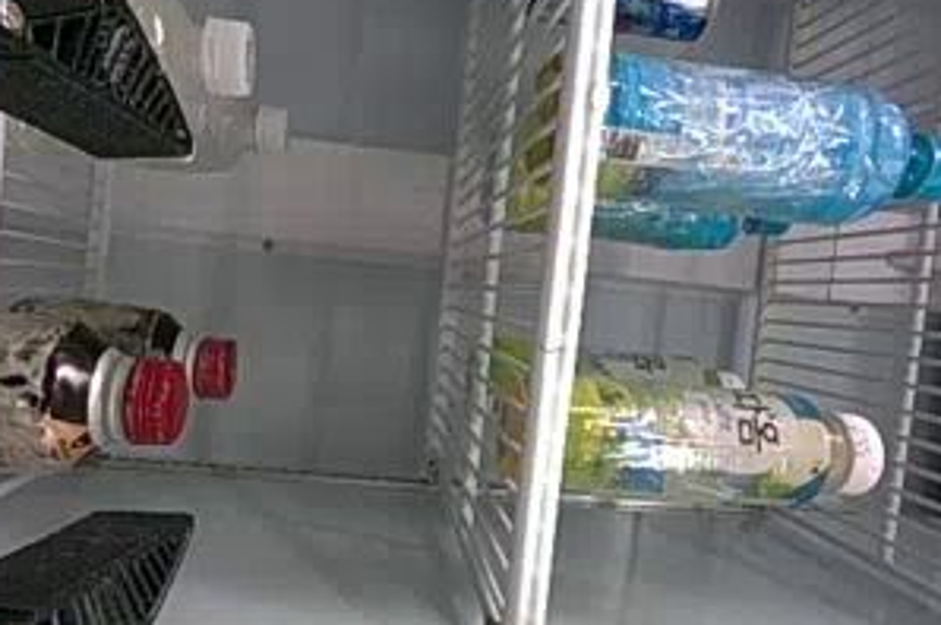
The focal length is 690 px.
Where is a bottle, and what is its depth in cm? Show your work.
Position in the image: (1, 389)
Edge pixels: (20, 470), (29, 315)
Size in pixels = √((29 − 20)² + (470 − 315)²) = 155 px
Actual size ≈ 6.3 cm
Distance from the camera = focal length × actual size / size in pixels = 690 × 6.3 / 155 = 28.0 cm
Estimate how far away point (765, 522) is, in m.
0.556
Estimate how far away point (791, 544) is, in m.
0.506
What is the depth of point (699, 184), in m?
0.305
